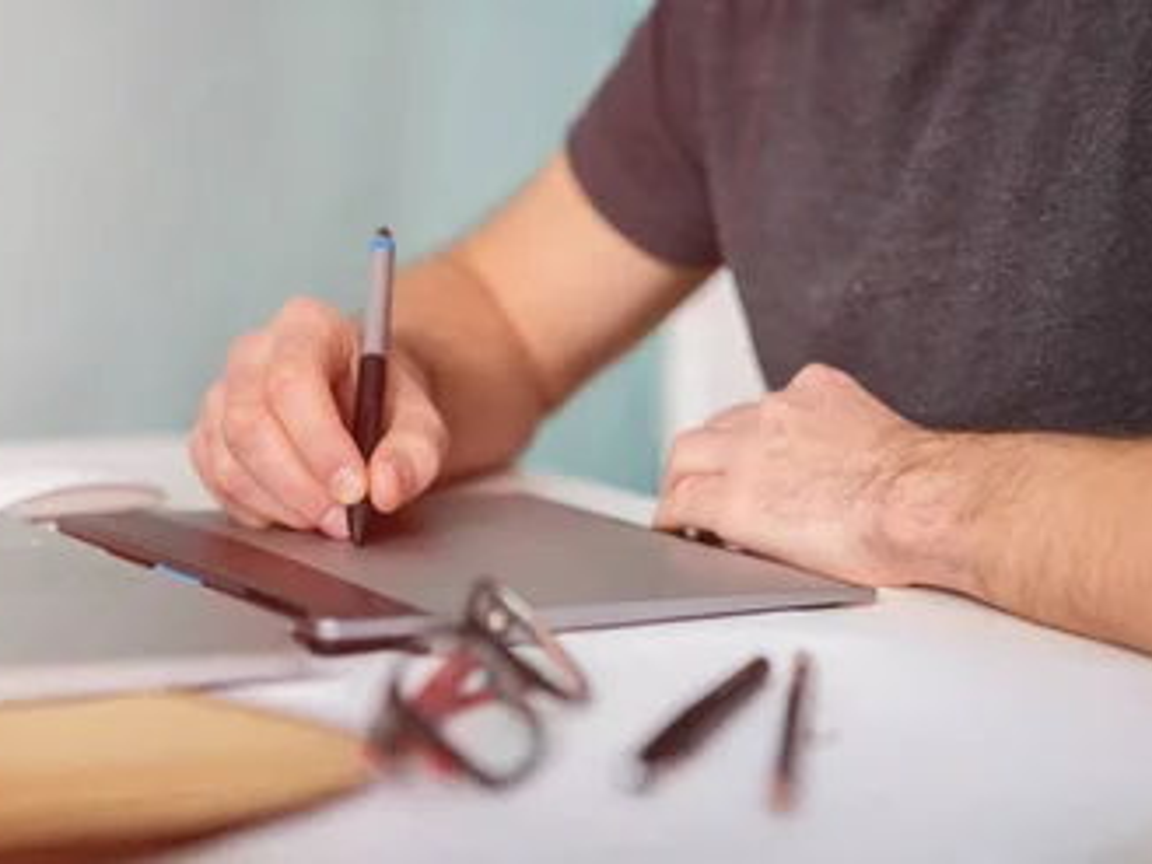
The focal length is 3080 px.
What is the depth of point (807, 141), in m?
1.803
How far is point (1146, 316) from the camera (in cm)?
155.5
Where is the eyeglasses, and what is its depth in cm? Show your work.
Position in the image: (481, 690)
Endpoints: (379, 757), (547, 631)
Size in pixels = sqrt((547 - 379)**2 + (757 - 631)**2) = 210 px
True size ~ 7.9 cm
Distance = focal length * true size / size in pixels = 3080 * 7.9 / 210 = 115.9 cm
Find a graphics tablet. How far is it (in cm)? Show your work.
Position in the image: (453, 557)
Endpoints: (61, 529), (873, 592)
Size in pixels = sqrt((873 - 61)**2 + (592 - 529)**2) = 814 px
True size ~ 36.6 cm
Distance = focal length * true size / size in pixels = 3080 * 36.6 / 814 = 138.5 cm
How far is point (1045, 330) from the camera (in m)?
1.595
